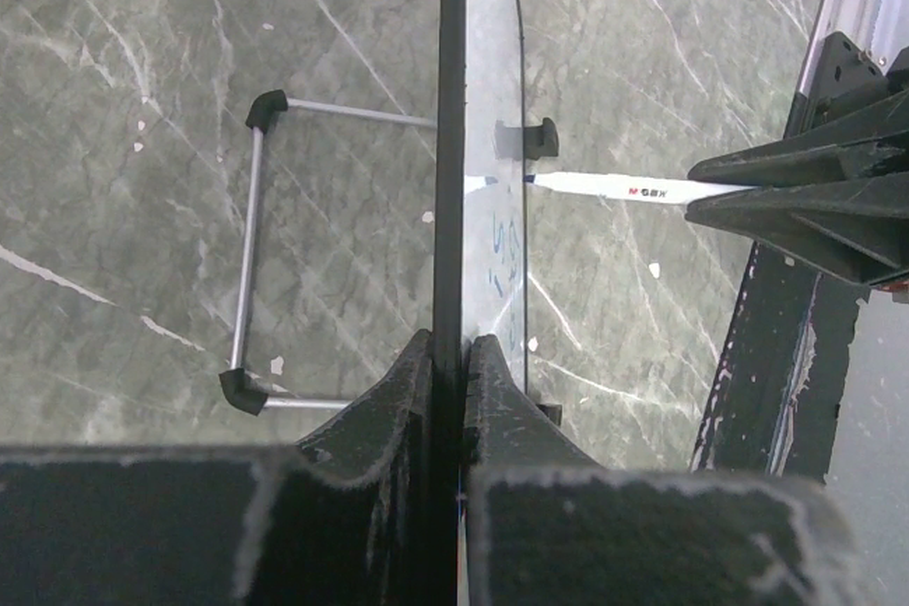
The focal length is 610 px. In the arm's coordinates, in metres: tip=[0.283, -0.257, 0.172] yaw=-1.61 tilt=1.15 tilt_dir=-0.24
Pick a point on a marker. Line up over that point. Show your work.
Marker: pixel (667, 192)
Going straight down, the gripper lands at: (331, 374)
Gap right in the image ~ 0.103 m
Gap up in the image ~ 0.068 m
Image right, in the arm's axes = (cos(yaw), sin(yaw)) = (cos(-1.61), sin(-1.61)) = (-0.039, -0.999)
Image up, in the arm's axes = (-sin(yaw), cos(yaw)) = (0.999, -0.039)
Move = gap right * image right + gap up * image up = 0.103 * (-0.039, -0.999) + 0.068 * (0.999, -0.039) = (0.064, -0.106) m
New position = tip + move = (0.283, -0.257) + (0.064, -0.106) = (0.347, -0.363) m
Length of the move = sqrt(0.064**2 + (-0.106)**2) = 0.124 m
Lined up to begin with (within 0.02 m)? 0.124 >= 0.02, so no
